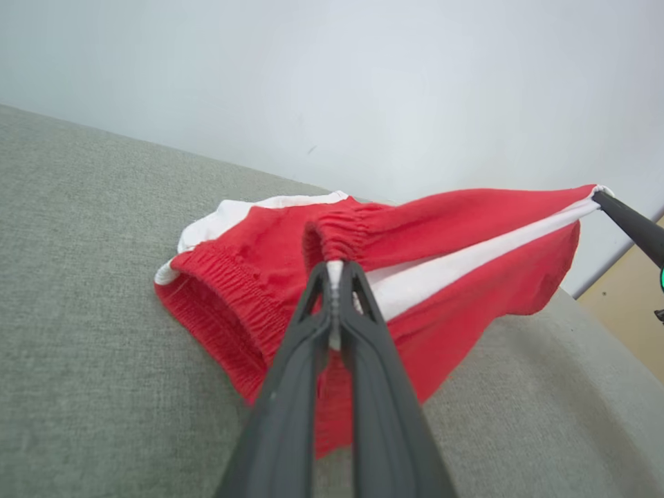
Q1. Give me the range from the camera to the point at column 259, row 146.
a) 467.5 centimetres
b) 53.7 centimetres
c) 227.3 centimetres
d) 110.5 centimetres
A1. b

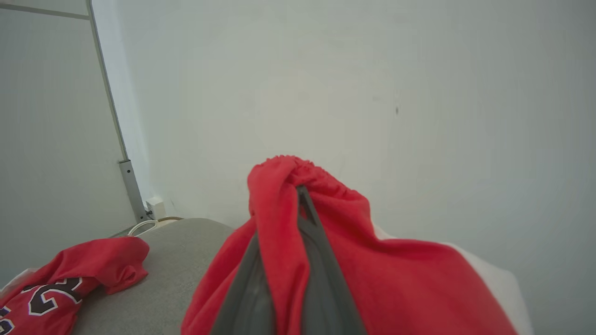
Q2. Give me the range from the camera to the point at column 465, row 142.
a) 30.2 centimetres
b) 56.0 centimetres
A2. a

